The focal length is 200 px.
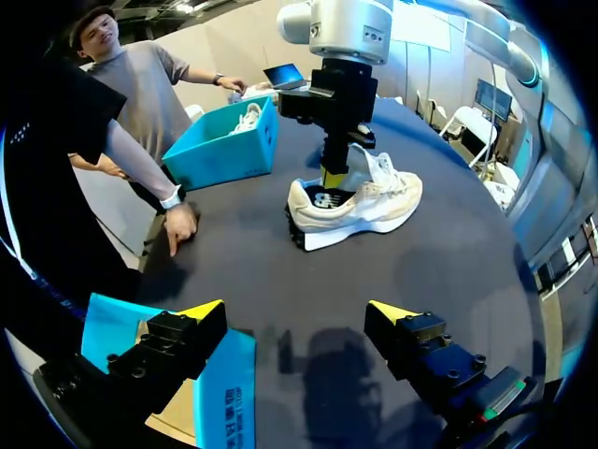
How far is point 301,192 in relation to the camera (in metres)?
0.292

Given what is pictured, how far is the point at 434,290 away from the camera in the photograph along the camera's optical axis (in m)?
0.266

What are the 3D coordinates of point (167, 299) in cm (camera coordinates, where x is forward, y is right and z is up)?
(33.3, -27.3, -14.9)

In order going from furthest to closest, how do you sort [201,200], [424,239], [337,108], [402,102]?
[402,102] → [201,200] → [424,239] → [337,108]

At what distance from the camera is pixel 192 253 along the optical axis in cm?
40.0

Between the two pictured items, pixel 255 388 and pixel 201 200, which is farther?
pixel 201 200

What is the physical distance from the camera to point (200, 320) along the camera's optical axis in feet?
0.233

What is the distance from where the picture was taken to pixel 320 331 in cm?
26.8

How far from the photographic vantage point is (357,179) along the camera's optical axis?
1.044ft

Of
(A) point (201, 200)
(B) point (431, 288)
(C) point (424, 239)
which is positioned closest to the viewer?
(B) point (431, 288)

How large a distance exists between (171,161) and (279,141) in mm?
365

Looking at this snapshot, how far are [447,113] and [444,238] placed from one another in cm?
236.5

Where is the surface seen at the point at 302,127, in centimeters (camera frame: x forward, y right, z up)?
(68.6, 1.9, 38.7)

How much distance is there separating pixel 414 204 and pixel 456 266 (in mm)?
149

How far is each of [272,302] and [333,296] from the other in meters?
0.100

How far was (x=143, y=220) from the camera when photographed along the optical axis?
1.468 m

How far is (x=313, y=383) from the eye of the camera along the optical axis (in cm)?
21.9

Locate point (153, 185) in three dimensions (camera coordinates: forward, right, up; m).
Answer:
(0.341, -0.313, 0.095)

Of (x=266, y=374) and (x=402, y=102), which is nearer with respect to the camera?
(x=266, y=374)

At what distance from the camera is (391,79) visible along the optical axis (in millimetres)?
1513

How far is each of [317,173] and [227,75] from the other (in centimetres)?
244.8

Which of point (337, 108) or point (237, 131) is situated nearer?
point (337, 108)

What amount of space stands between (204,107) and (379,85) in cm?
213.9
